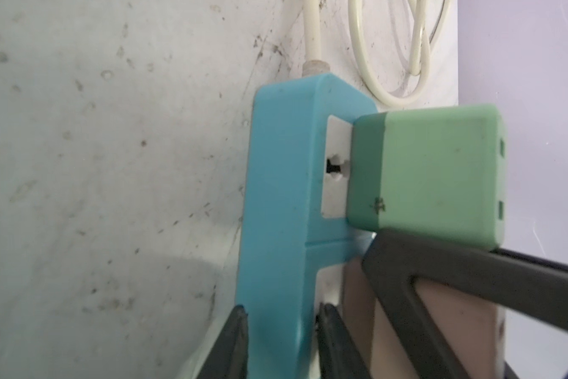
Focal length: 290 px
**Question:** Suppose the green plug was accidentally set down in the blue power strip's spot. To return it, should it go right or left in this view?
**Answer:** right

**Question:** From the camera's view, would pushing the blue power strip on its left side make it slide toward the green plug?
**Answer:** yes

